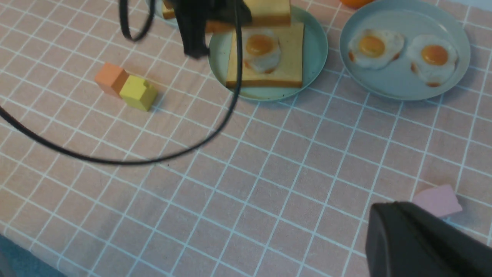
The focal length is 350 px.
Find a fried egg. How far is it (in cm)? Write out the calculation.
Location: (376, 44)
Endpoints: (348, 47), (401, 51)
Apparent span = √((401 - 348)² + (51 - 47)²) = 53 px
Real span ≈ 7.8 cm
Depth = focal length · real span / apparent span = 350 · 7.8 / 53 = 51.5 cm
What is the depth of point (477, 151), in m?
0.465
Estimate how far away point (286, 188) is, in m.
0.470
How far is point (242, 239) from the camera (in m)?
0.448
